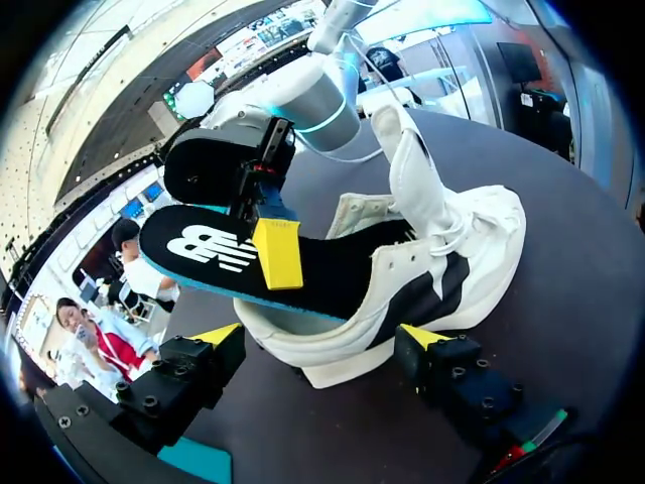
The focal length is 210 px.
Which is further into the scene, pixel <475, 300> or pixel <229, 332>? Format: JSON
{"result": "pixel <475, 300>"}
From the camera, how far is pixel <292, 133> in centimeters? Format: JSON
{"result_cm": 15.3}
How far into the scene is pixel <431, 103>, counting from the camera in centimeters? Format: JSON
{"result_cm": 159.5}
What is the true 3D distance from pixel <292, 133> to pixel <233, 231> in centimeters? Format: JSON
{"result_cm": 9.1}
